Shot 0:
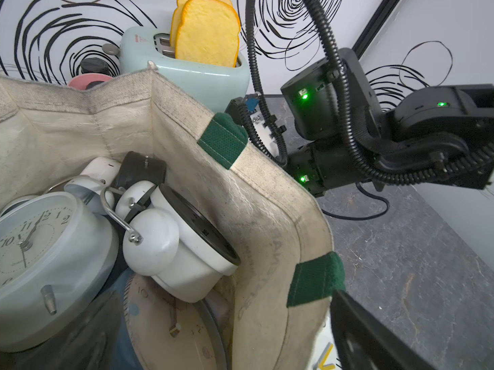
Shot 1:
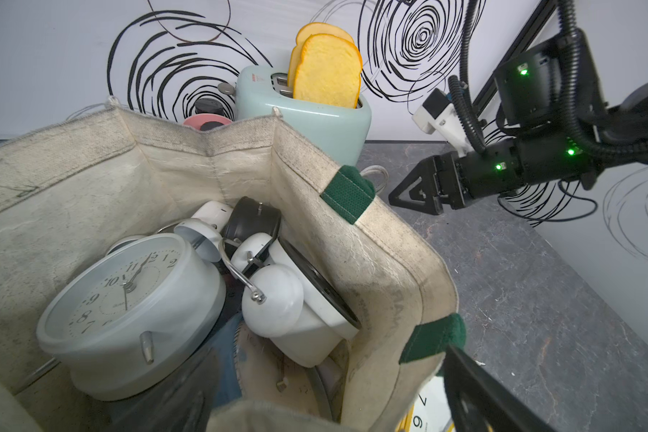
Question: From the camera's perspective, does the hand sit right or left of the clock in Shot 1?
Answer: Right.

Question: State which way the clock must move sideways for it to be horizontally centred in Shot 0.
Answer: Right.

